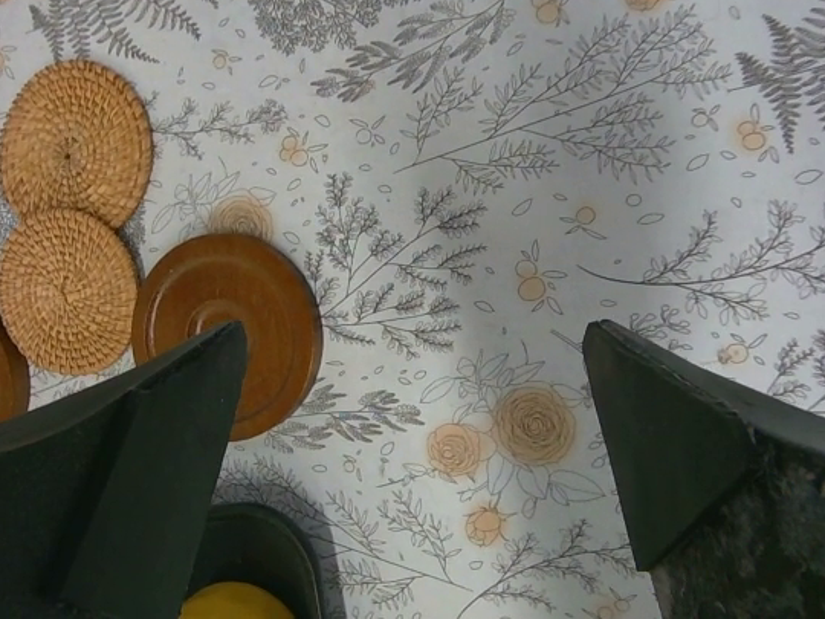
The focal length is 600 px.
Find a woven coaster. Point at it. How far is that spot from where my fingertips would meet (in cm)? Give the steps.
Where the fingertips would meet: pixel (415, 334), depth ≈ 14.9 cm
Woven coaster: pixel (74, 145), depth ≈ 34.2 cm
Ahead = object depth − fingertip depth = 34.2 − 14.9 = 19.3 cm
Right of the fingertips ≈ -19.7 cm
Down from the fingertips ≈ -8.4 cm
Distance = √(ahead² + right² + down²) = √(19.3² + (-19.7)² + (-8.4)²) = 28.8 cm
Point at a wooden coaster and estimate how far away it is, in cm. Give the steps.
Position in the image: (217, 278)
Edges: (156, 264), (309, 389)
Size in pixels = √((309 − 156)² + (389 − 264)²) = 198 px
Real size ≈ 10.9 cm
Depth = focal length × real size / size in pixels = 600 × 10.9 / 198 = 33.0 cm
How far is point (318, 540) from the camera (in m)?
0.31
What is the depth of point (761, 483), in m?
0.07
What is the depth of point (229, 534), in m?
0.30
